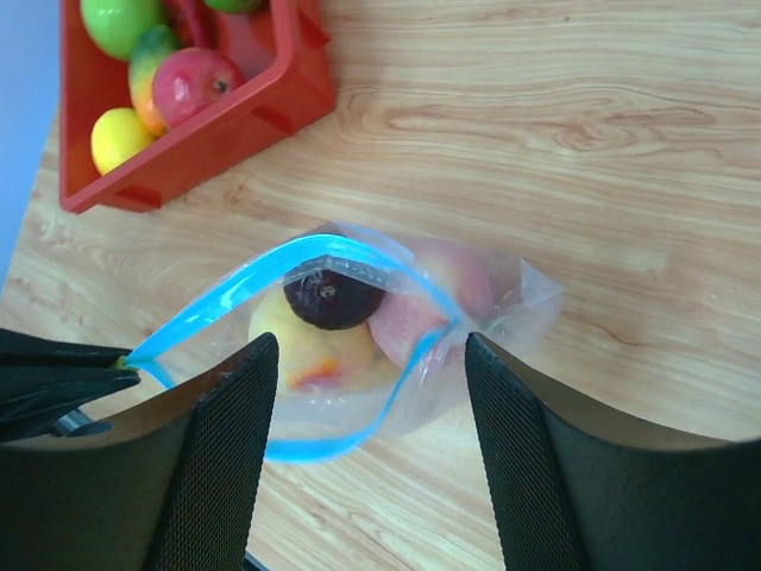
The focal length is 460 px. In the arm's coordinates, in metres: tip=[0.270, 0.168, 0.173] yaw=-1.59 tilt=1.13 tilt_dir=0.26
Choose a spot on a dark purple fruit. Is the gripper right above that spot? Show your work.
Dark purple fruit: pixel (331, 300)
Going straight down, the gripper lands at: (503, 359)
Error right in the picture ≈ -0.061 m
Error up in the picture ≈ 0.028 m
Picture right, in the arm's axes = (cos(yaw), sin(yaw)) = (cos(-1.59), sin(-1.59)) = (-0.019, -1.000)
Picture up, in the arm's axes = (-sin(yaw), cos(yaw)) = (1.000, -0.019)
Move = error right × picture right + error up × picture up = -0.061 × (-0.019, -1.000) + 0.028 × (1.000, -0.019) = (0.029, 0.060) m
New position = tip + move = (0.270, 0.168) + (0.029, 0.060) = (0.299, 0.228) m
Length of the move = √(0.029² + 0.060²) = 0.067 m
Lined up (within 0.02 m)? 0.067 ≥ 0.02, so no
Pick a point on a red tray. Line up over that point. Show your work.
Red tray: pixel (140, 183)
Going straight down, the gripper lands at: (503, 359)
Error right in the picture ≈ -0.312 m
Error up in the picture ≈ 0.162 m
Picture right, in the arm's axes = (cos(yaw), sin(yaw)) = (cos(-1.59), sin(-1.59)) = (-0.019, -1.000)
Picture up, in the arm's axes = (-sin(yaw), cos(yaw)) = (1.000, -0.019)
Move = error right × picture right + error up × picture up = -0.312 × (-0.019, -1.000) + 0.162 × (1.000, -0.019) = (0.168, 0.309) m
New position = tip + move = (0.270, 0.168) + (0.168, 0.309) = (0.438, 0.477) m
Length of the move = √(0.168² + 0.309²) = 0.352 m
Lined up before moving (within 0.02 m)? 0.352 ≥ 0.02, so no
